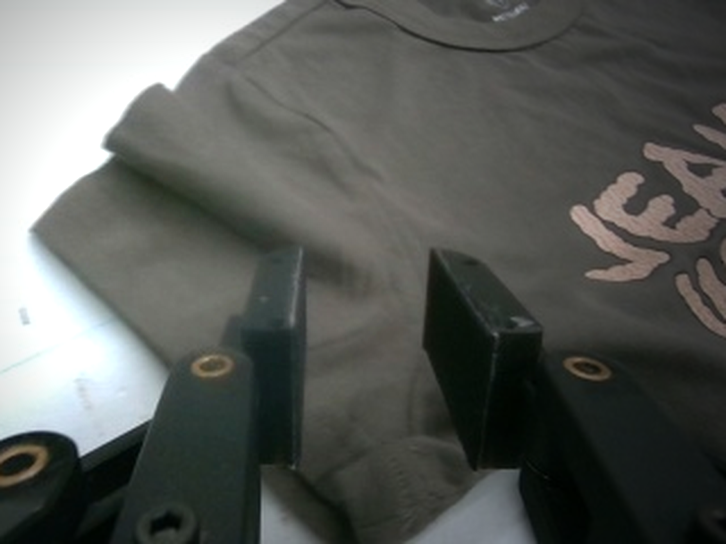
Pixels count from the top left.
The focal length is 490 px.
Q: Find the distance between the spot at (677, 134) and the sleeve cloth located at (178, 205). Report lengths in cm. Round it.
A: 20 cm.
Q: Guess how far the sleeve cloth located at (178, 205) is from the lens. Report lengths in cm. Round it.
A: 14 cm.
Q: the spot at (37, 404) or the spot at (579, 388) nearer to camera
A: The spot at (579, 388).
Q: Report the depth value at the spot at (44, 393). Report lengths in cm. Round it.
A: 11 cm.
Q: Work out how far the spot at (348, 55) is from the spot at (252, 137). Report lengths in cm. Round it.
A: 6 cm.
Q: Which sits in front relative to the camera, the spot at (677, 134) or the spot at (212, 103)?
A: The spot at (212, 103).
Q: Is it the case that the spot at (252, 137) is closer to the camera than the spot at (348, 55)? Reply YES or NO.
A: YES.
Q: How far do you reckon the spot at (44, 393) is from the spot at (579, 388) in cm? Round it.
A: 12 cm.
